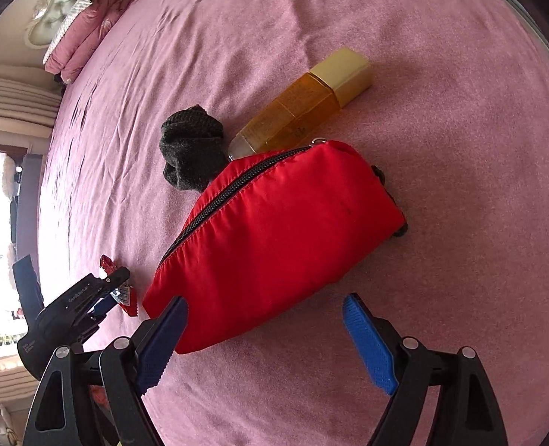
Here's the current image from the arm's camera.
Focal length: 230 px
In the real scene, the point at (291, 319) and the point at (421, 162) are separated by 14 cm, point to point.
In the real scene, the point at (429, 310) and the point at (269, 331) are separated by 12 cm, point to point.
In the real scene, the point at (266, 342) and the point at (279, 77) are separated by 22 cm, point to point.
